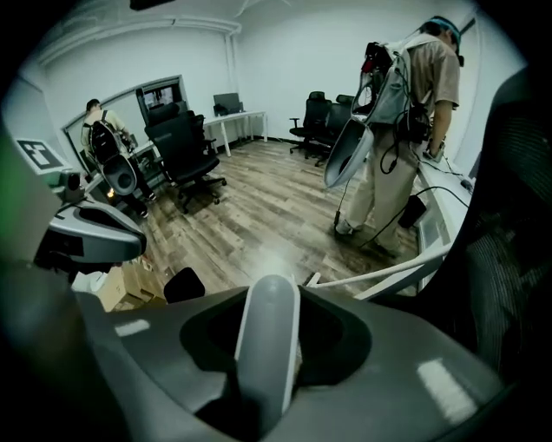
(1) Distance of the spot at pixel x=217, y=155 from the lens? Measure in m.
Solution: 2.7 m
(2) Which is farther away in this picture, the spot at pixel x=338, y=123 or the spot at pixel x=150, y=228?
Solution: the spot at pixel x=338, y=123
(3) Depth comparison between the spot at pixel x=197, y=118 and the spot at pixel x=212, y=164: which is farther?
Solution: the spot at pixel x=197, y=118
(4) Give me the range from the camera to the spot at pixel x=260, y=250. Measure in m.
Solution: 1.0 m
(5) Determine the distance from the spot at pixel x=212, y=164 to the spot at pixel x=260, y=250. Measure in m.
Solution: 1.0 m
(6) I want to know how far the spot at pixel x=247, y=145 is from the camera. Measure in m.
Solution: 3.1 m
(7) how far between the spot at pixel x=150, y=228 and the spot at pixel x=247, y=145
Measure in m.
Solution: 2.8 m
